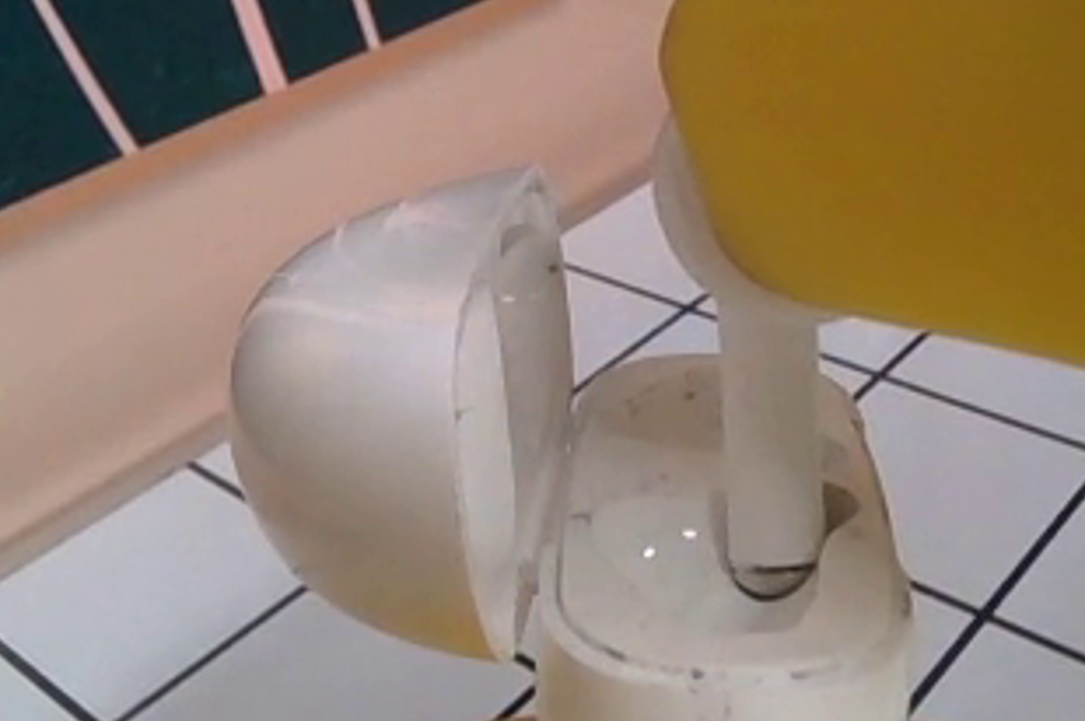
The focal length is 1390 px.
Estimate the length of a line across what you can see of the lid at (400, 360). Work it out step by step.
Physical span ≈ 2.9 cm
Opposite edges: (400, 204), (400, 635)
Span in the image = 635 − 204 = 431 px
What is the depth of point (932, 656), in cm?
43.6
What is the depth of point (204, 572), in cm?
49.6
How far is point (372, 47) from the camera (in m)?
0.627
